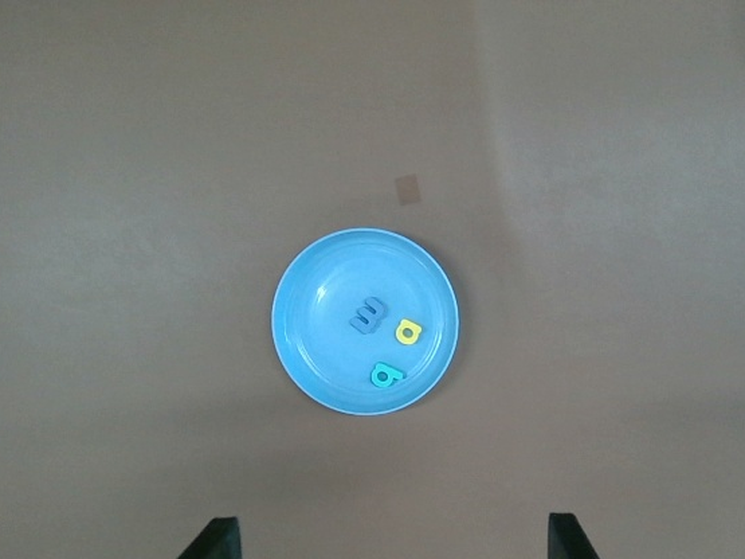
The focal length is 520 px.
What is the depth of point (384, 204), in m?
0.559
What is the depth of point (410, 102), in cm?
54.9
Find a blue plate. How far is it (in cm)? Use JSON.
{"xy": [312, 288], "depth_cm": 55.9}
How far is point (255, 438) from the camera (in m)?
0.586
